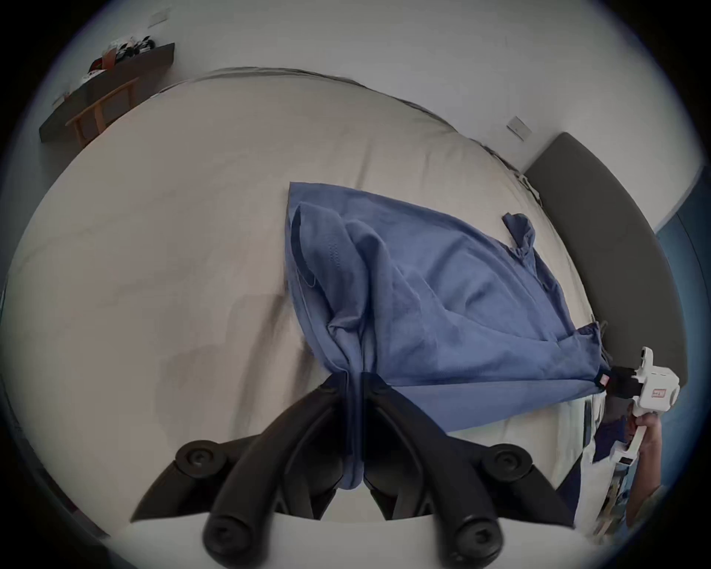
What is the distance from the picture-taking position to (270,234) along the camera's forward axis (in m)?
0.20

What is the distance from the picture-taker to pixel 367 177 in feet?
1.00

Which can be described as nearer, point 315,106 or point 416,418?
point 416,418

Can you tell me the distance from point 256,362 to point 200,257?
116 mm

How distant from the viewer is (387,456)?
64mm

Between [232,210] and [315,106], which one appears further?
[315,106]

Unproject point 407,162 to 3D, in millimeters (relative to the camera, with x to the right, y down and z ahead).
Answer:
(109, -257, 384)

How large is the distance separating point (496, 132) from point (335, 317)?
1.38 m

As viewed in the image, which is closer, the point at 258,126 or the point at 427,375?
the point at 427,375

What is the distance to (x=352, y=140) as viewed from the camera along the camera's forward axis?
358 millimetres

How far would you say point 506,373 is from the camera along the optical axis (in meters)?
0.20

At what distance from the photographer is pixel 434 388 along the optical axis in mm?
162

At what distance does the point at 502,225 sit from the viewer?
1.379 ft

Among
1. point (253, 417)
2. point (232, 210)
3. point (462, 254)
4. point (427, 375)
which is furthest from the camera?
point (462, 254)

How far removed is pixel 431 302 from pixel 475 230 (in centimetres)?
19.3

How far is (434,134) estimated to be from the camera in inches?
23.30

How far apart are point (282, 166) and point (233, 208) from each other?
10.6 centimetres

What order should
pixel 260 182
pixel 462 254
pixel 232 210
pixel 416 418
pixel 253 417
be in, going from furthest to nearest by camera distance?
1. pixel 462 254
2. pixel 260 182
3. pixel 232 210
4. pixel 253 417
5. pixel 416 418

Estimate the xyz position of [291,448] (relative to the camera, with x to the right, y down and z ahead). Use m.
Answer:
(-0.020, 0.050, 0.050)

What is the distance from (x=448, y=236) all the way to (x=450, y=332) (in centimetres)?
14.9

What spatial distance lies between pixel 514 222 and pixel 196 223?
0.62 m

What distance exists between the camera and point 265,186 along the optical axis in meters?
0.23

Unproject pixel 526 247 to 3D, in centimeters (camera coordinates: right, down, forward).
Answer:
(38.1, -8.5, 36.6)
